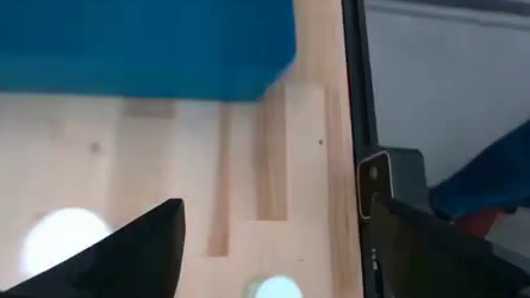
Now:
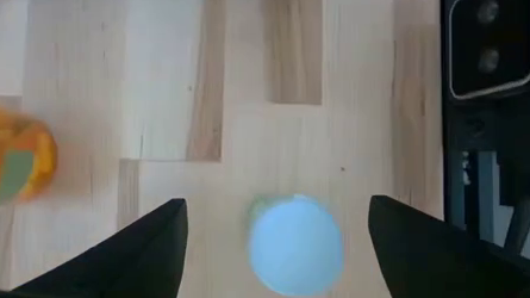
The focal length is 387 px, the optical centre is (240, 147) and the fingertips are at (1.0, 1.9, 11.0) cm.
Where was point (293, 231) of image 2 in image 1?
[276, 293]
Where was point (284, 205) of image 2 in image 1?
[268, 281]
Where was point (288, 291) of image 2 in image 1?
out of view
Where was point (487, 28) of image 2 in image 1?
[374, 181]
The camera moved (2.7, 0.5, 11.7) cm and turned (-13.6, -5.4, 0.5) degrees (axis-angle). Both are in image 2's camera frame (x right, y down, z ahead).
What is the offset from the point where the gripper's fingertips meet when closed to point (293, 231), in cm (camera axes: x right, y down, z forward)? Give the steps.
Same point in image 1: (276, 293)
Lens distortion: small
With the camera's turn undone = (276, 293) rotated by (13.6, 5.4, -0.5) degrees = (311, 196)
Parallax in y = 196 - 231 = -35 px
Pixels from centre = 196 - 147 = 49 px
Depth = (focal length × move down - pixels from centre × move ahead) / parallax = (387 × 0.5 - 49 × 11.7) / (-35) = (193.5 - 573.3) / (-35) = -379.8 / (-35) = 10.9 cm
Right of the camera = (x - centre x) × depth / focal length = (293 - 240) × 10.9 / 387 = 1.5 cm
Down from the camera = (y - centre y) × depth / focal length = (231 - 147) × 10.9 / 387 = 2.4 cm
Offset = (right, down, depth) - fingertips = (1.5, 2.4, 10.9) - (1.0, 1.9, 11.0) = (0.5, 0.5, -0.1) cm
Between the fingers? yes
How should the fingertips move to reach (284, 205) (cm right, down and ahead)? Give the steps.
Same point in image 1: (268, 281)
Lens distortion: small, but the parallax is too slight for a reliable depth
Depth ≈ 10.8 cm
Right of the camera = (x - centre x) × depth / focal length = (284 - 240) × 10.8 / 387 = 1.2 cm
Down from the camera = (y - centre y) × depth / focal length = (205 - 147) × 10.8 / 387 = 1.6 cm
Offset = (right, down, depth) - fingertips = (1.2, 1.6, 10.8) - (1.0, 1.9, 11.0) = (0.2, -0.3, -0.2) cm
Between the fingers? yes
